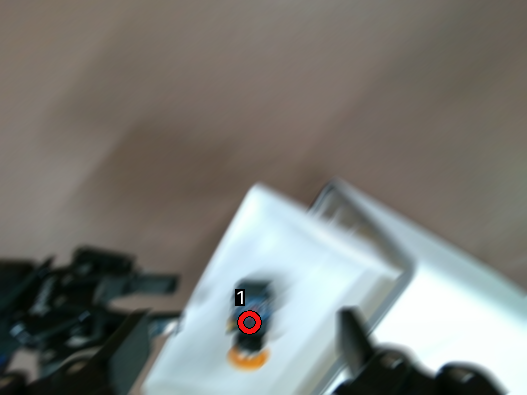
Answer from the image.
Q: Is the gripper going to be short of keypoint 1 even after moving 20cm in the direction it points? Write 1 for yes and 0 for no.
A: 0
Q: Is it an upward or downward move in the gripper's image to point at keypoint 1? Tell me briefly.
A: Should be down.
